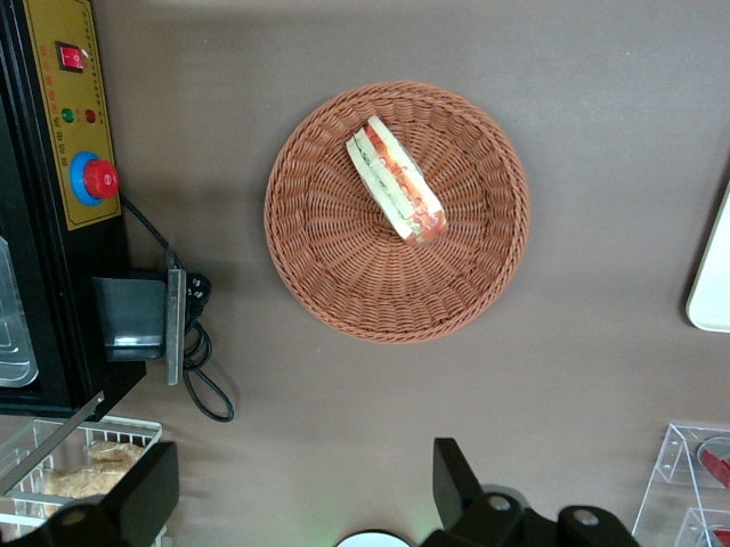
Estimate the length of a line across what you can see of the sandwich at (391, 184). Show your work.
Physical span: about 5.2 cm
Edges: (373, 197), (418, 167)
Span in the image = sqrt((418 - 373)^2 + (197 - 167)^2) = 54 px
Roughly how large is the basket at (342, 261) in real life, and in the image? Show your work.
Physical span: about 29.1 cm
Edges: (265, 212), (528, 212)
Span in the image = 528 - 265 = 263 px
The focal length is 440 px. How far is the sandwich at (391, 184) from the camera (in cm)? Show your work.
Distance from the camera = focal length * physical span / span in the image = 440 * 5.2 / 54 = 42.4 cm
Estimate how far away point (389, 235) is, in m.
0.539
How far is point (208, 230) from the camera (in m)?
0.566
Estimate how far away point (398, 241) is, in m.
0.537
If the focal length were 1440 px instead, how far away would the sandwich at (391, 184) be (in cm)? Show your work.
Distance from the camera = focal length * physical span / span in the image = 1440 * 5.2 / 54 = 138.7 cm
